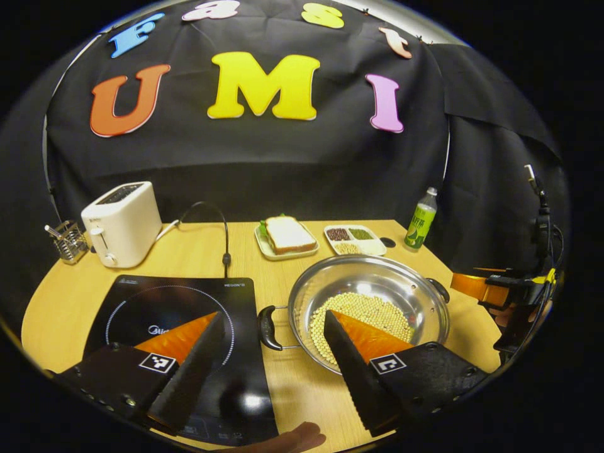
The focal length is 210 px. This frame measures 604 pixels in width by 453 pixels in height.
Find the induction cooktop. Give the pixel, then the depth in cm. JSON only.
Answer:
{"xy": [165, 306], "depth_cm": 21.1}

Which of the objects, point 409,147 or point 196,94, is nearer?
point 196,94

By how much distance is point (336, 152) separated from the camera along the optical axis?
62.8 centimetres

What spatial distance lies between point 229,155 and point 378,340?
1.979 feet

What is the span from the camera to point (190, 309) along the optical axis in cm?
22.2

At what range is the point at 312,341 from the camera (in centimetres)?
22.8

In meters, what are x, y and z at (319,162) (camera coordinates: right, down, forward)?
(0.061, -0.240, 0.629)

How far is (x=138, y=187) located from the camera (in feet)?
1.204

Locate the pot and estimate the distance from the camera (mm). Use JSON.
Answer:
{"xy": [370, 301], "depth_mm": 304}

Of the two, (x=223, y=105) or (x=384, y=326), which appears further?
(x=223, y=105)

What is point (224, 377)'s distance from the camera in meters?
0.148

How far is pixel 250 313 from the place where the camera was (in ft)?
0.803

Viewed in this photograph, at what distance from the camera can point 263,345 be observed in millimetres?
230

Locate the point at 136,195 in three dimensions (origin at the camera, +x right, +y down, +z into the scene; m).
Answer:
(-0.358, -0.081, 0.327)

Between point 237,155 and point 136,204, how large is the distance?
0.334m

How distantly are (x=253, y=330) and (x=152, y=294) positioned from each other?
167mm

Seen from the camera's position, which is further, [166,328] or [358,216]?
[358,216]

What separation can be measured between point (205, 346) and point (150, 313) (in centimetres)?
18.7

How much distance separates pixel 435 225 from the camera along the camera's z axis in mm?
846

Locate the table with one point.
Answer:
(294, 391)
